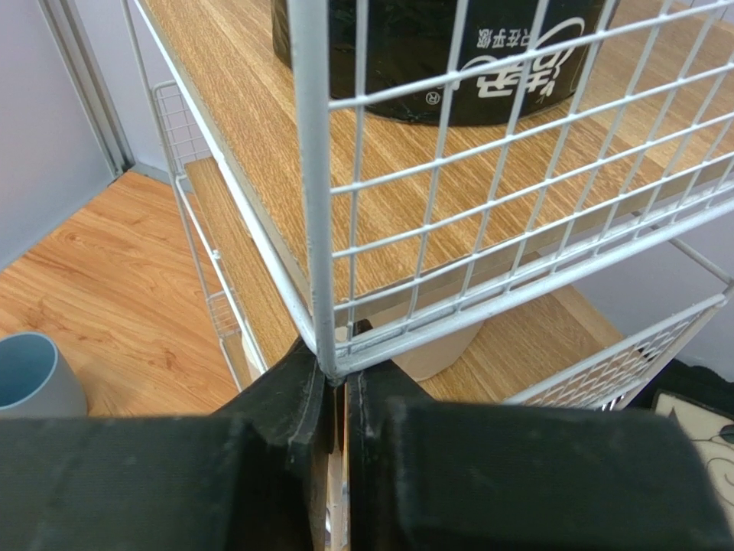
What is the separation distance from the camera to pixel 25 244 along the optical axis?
68.9 centimetres

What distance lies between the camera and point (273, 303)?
0.29 m

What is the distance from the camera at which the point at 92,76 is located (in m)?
0.68

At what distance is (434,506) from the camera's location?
0.03 m

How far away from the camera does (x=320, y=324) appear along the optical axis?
3.81 inches

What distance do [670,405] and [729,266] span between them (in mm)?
147

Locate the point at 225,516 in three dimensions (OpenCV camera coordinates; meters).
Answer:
(-0.009, 0.015, 0.031)

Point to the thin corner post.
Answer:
(313, 172)

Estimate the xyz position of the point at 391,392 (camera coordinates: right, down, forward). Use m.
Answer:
(0.004, 0.021, 0.089)

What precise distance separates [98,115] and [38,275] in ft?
0.86

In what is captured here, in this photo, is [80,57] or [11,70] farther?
[80,57]

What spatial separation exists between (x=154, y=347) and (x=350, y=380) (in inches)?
20.59

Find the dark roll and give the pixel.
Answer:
(440, 57)

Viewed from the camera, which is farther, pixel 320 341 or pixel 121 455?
pixel 320 341

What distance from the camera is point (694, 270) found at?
499 mm

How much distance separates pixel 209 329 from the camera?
22.63 inches

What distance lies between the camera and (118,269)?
0.63 m

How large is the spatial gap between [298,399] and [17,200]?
0.76 m

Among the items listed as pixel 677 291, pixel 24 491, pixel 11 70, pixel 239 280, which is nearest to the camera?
pixel 24 491
